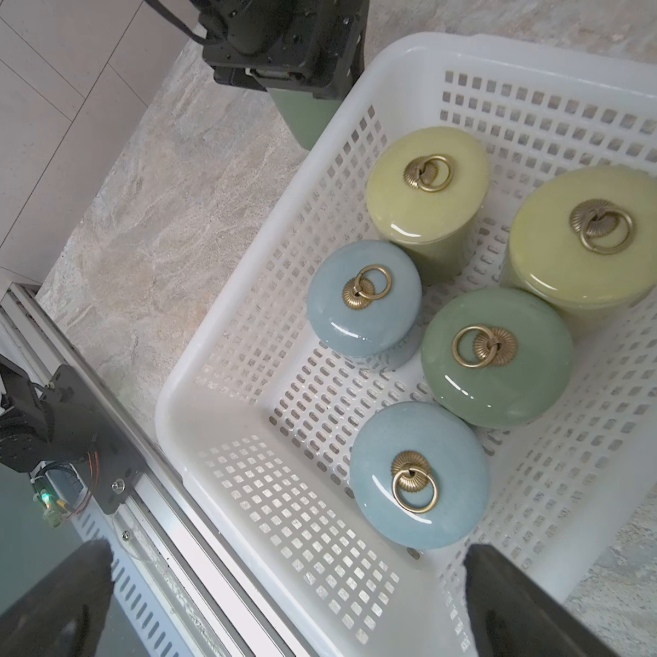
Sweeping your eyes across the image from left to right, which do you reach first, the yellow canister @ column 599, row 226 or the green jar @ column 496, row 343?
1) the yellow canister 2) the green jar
2

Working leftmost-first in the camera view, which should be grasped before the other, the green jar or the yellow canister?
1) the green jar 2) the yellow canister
1

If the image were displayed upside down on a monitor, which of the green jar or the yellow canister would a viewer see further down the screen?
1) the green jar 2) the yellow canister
2

